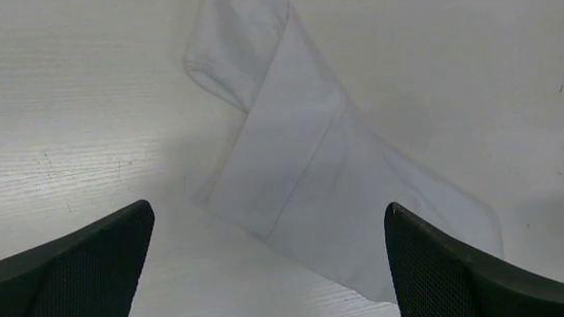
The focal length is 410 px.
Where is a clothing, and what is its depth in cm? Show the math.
Pixel: (303, 159)
Edges: (244, 228), (361, 114)
Size in pixels = sqrt((361 - 244)**2 + (228 - 114)**2) = 163 px
Real size ~ 14.9 cm
Depth = focal length * real size / size in pixels = 410 * 14.9 / 163 = 37.5 cm
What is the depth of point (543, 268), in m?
0.45
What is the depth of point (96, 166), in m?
0.33
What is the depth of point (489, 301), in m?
0.07
